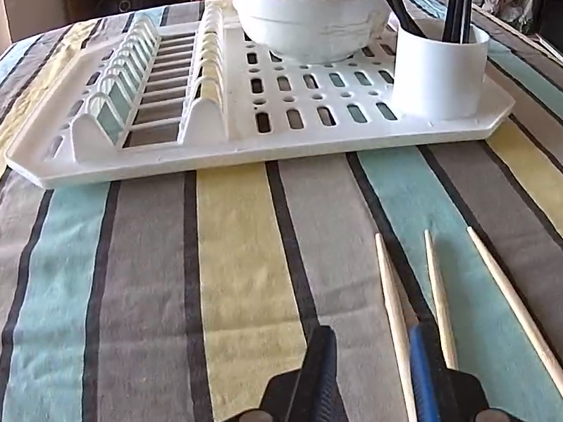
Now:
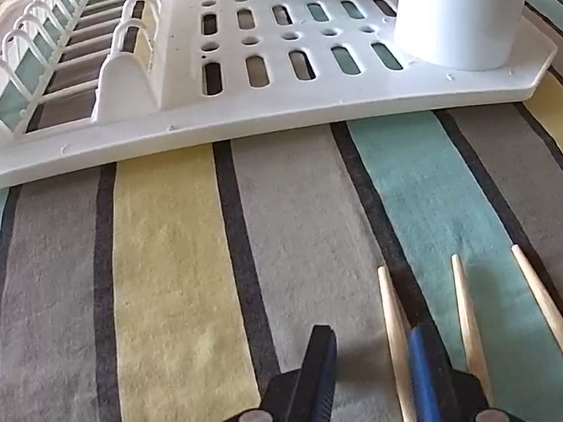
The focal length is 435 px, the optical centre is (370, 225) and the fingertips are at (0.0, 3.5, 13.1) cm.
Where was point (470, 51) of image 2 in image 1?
[446, 106]
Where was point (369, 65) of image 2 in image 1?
[373, 117]
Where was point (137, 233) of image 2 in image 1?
[215, 214]
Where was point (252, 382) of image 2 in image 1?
[291, 297]
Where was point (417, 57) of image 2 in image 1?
[407, 112]
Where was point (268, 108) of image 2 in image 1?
[303, 141]
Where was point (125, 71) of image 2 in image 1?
[207, 112]
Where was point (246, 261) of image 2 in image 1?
[290, 231]
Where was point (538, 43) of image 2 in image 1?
[500, 99]
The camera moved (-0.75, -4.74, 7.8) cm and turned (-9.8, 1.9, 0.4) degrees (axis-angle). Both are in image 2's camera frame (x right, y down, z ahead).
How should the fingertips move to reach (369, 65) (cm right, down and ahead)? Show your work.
Match in image 1: (373, 117)
Lens distortion: too large to triangulate
Estimated depth ≈ 20.6 cm
Right of the camera ≈ 0.0 cm
Down from the camera ≈ -8.0 cm
Offset = (right, down, depth) − fingertips = (0.0, -8.0, 20.6) − (0.0, 3.5, 13.1) = (0.0, -11.5, 7.5) cm
Would closing now pinch that exact spot? no
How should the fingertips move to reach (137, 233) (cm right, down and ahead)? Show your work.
Match in image 1: (215, 214)
Lens distortion: large, but it has little effect on this depth
Corrected for the turn = (215, 214) rotated by (9.8, -1.9, -0.4) degrees = (195, 139)
Shift in y = 139 − 233 = -94 px
Pixels from centre = 139 − 225 = -86 px
Depth = (focal length × move down − pixels from centre × move ahead) ÷ shift = (435 × (-4.74) − (-86) × 7.8) ÷ (-94) = (-2061.9 − (-670.8)) ÷ (-94) = -1391.1 ÷ (-94) = 14.8 cm
Right of the camera ≈ -8.8 cm
Down from the camera ≈ 0.3 cm
Offset = (right, down, depth) − fingertips = (-8.8, 0.3, 14.8) − (0.0, 3.5, 13.1) = (-8.8, -3.2, 1.7) cm
Would closing now pinch that exact spot? no
